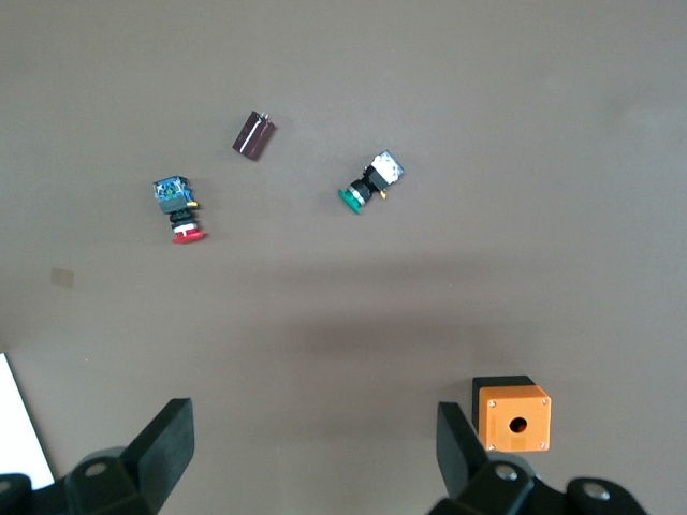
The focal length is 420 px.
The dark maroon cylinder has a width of 32 mm.
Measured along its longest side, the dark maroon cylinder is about 53 mm.
